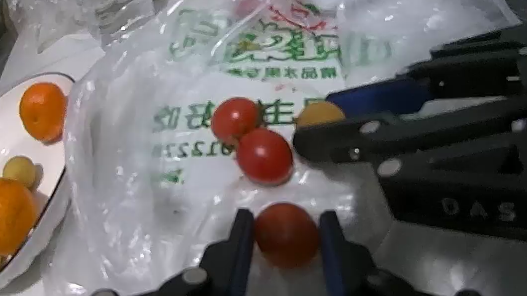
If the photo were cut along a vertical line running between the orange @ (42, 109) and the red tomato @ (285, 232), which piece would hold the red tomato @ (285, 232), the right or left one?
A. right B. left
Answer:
A.
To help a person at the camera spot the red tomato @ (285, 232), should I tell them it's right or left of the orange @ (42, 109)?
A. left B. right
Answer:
B.
